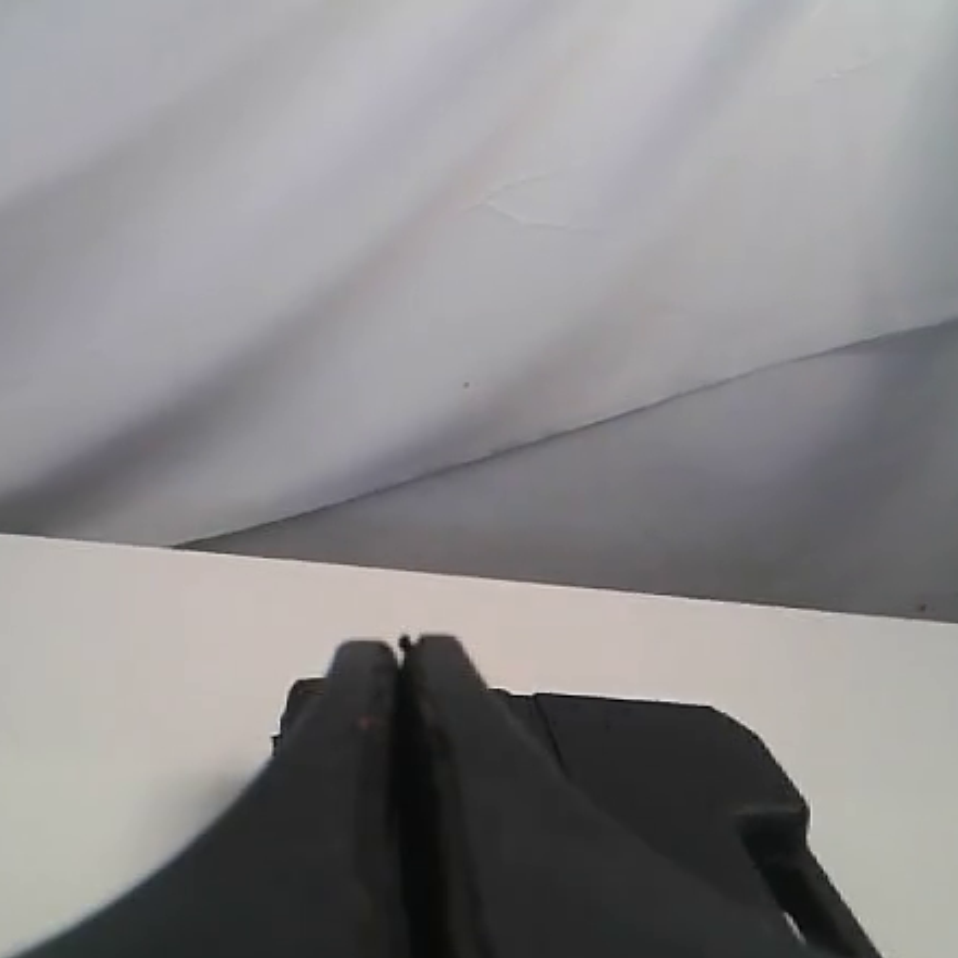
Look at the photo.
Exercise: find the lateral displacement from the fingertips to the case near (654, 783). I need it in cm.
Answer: Looks like 10.7 cm to the right.
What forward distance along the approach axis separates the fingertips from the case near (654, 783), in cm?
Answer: 26.6 cm ahead.
